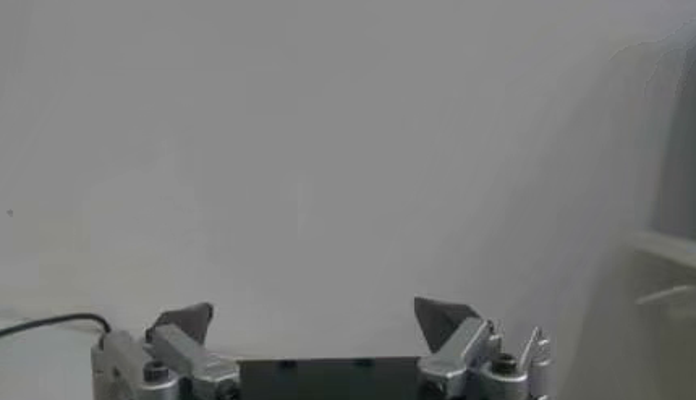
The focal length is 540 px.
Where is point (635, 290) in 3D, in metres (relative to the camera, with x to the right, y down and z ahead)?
(0.328, 0.104, 0.641)

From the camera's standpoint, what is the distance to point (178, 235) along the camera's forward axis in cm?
59.6

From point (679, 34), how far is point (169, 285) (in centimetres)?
62.7

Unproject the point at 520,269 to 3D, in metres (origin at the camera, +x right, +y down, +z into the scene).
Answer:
(0.194, 0.079, 0.625)

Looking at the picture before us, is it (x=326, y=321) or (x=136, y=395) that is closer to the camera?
(x=136, y=395)

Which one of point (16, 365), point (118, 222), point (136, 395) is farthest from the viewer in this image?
point (118, 222)

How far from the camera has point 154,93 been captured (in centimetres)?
56.5

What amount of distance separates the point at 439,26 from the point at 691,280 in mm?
352

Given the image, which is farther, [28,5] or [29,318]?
[29,318]

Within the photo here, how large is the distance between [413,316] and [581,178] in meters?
0.243

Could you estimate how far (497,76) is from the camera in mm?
588

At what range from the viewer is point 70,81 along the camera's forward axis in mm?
560

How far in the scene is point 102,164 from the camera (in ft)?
1.891

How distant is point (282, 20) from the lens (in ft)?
1.833

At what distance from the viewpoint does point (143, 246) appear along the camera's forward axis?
59.9cm

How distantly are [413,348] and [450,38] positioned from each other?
1.164ft

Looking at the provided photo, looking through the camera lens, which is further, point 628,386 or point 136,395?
point 628,386

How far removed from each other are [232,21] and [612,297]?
0.528m

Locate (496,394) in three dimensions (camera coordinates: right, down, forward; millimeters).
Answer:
(42, 55, 155)

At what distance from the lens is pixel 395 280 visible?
617 mm

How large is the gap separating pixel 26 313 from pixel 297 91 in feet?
1.382

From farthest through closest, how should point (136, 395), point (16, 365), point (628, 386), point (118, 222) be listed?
point (628, 386) → point (118, 222) → point (16, 365) → point (136, 395)

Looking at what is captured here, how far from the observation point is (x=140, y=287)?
0.608 m
